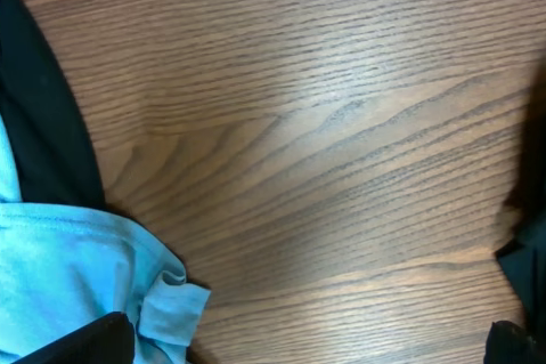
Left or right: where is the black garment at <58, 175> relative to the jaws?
left
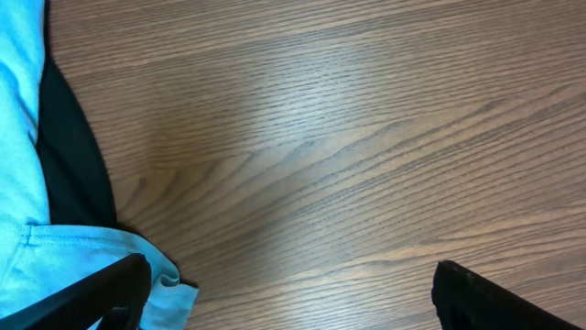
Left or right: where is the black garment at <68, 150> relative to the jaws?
left
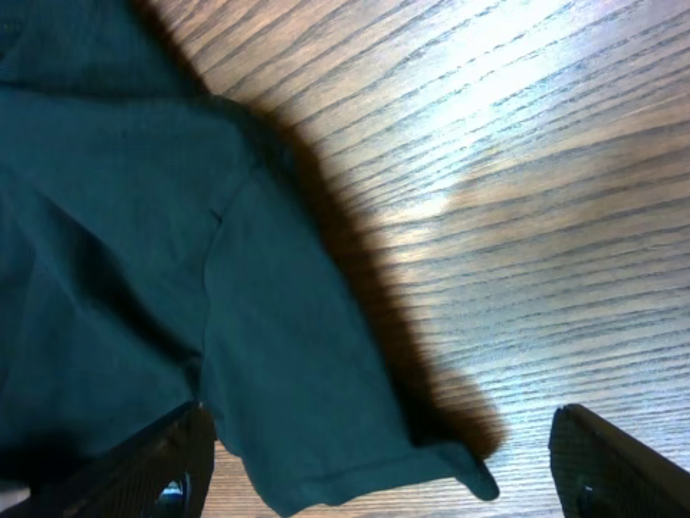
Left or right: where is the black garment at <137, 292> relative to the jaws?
left
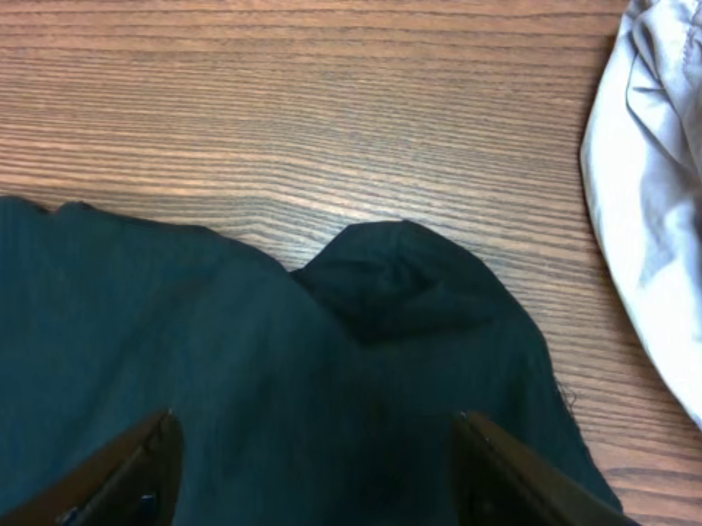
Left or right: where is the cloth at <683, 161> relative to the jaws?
right
